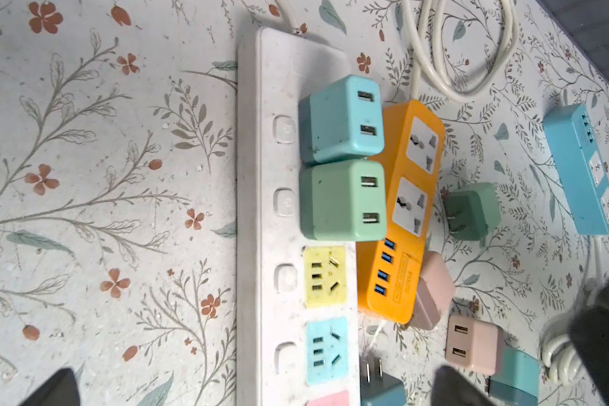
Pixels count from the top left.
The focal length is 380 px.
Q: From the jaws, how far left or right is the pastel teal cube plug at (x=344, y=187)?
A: right by 4.8 centimeters
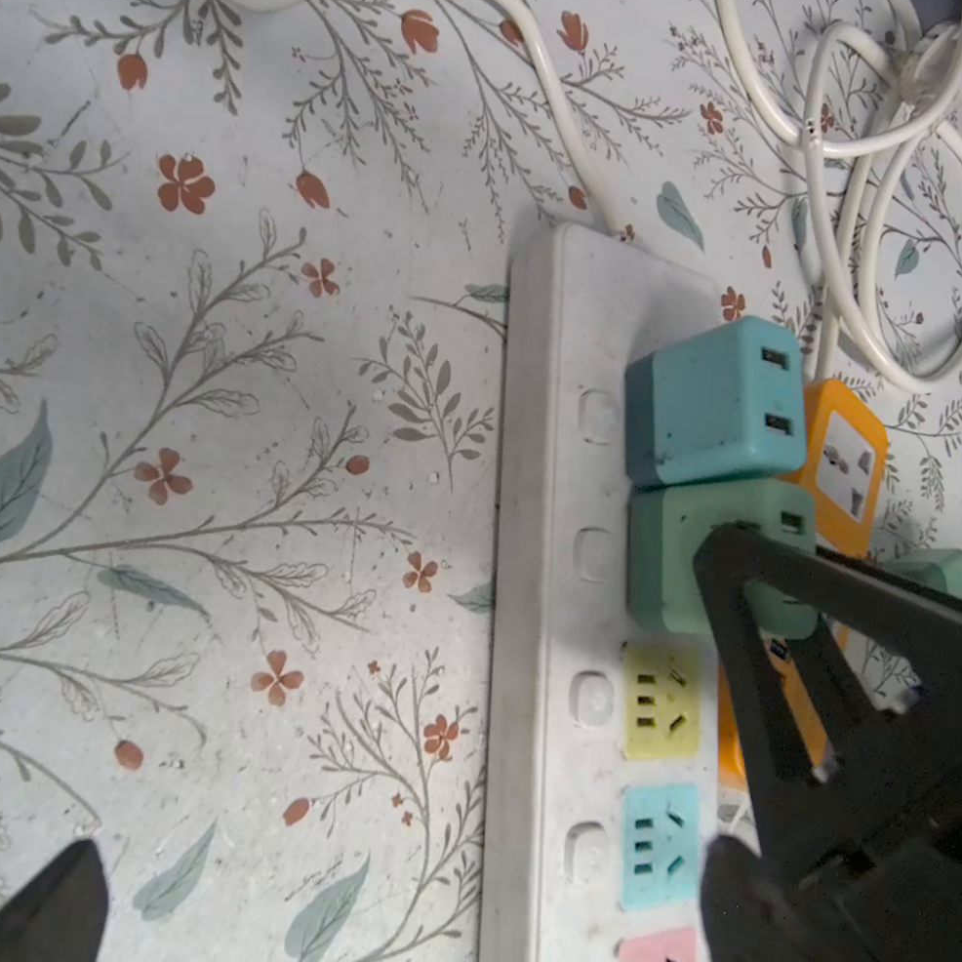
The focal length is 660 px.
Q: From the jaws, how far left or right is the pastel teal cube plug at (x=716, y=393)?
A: right by 9.0 centimeters
